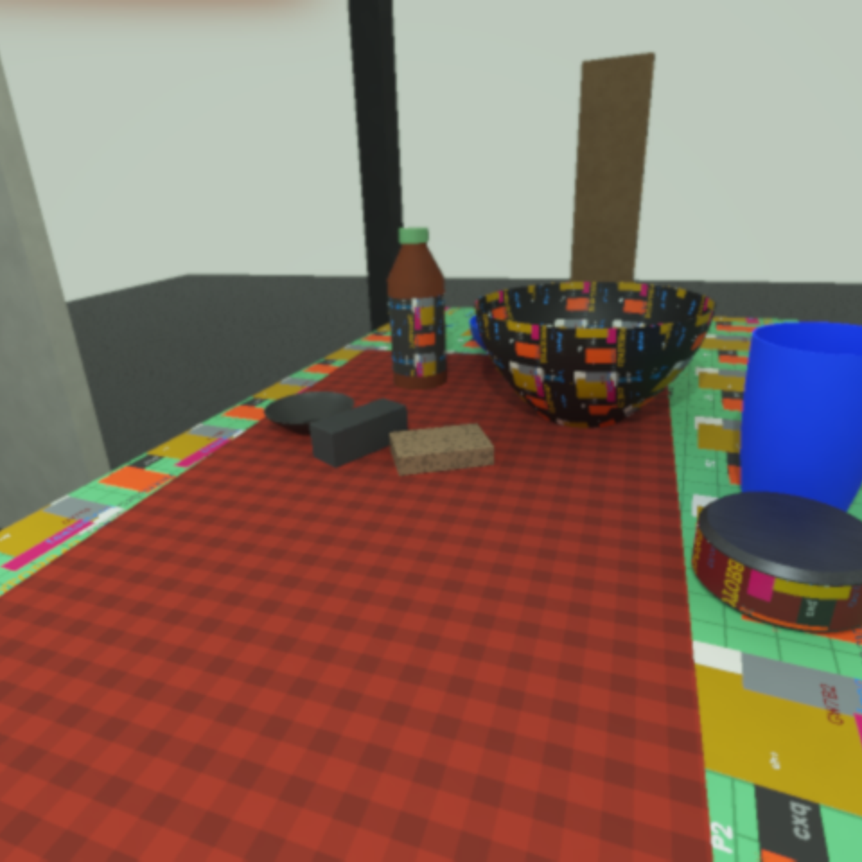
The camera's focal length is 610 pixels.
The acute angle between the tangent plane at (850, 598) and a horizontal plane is 90 deg.
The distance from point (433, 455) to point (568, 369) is 122 mm.
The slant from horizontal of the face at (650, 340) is 82 deg.
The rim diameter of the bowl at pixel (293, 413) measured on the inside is 80 mm.
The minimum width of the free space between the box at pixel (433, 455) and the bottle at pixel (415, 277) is 146 mm.
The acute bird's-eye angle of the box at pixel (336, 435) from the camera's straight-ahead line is 46 deg.
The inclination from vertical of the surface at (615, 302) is 14 deg.
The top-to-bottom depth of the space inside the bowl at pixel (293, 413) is 20 mm.
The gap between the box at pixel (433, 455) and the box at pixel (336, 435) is 7 mm.
